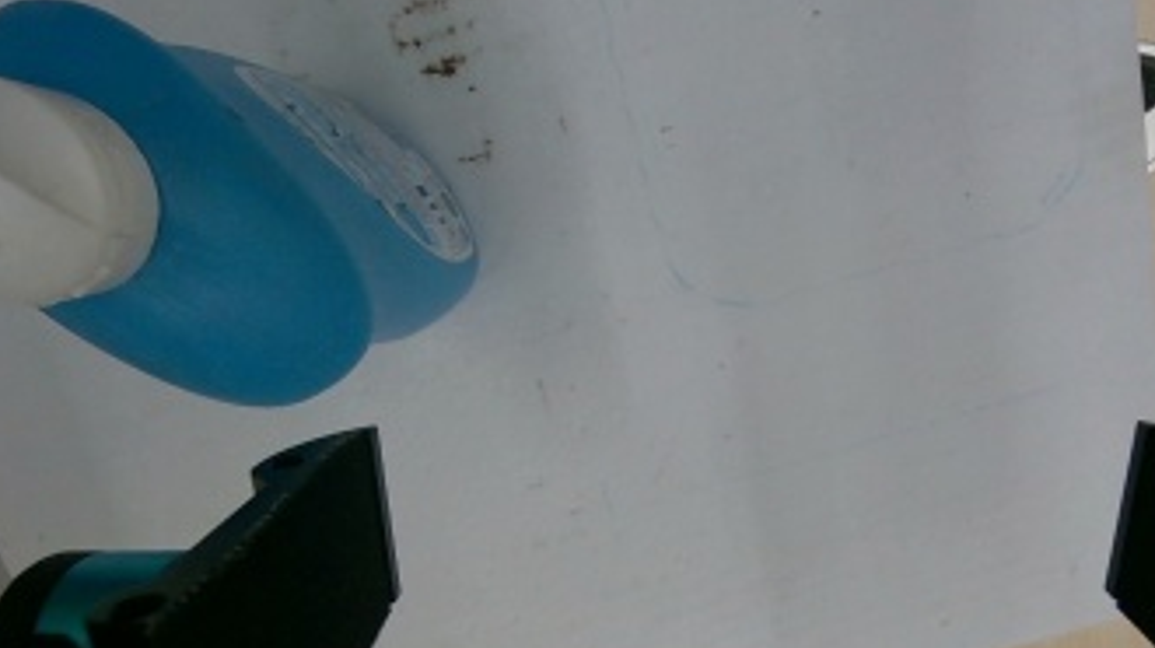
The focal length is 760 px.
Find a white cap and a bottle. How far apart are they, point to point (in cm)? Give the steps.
White cap: at (43, 194), depth ≈ 10.6 cm
Bottle: at (169, 197), depth ≈ 12.5 cm
Offset in the image plane ≈ 0.7 cm
Depth offset = 12.5 − 10.6 = 1.9 cm
Total distance = √(offset in the image plane² + depth offset²) = √(0.7² + 1.9²) = 2.0 cm
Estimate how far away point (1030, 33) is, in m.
0.296
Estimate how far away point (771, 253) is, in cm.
31.0
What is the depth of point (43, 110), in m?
0.106
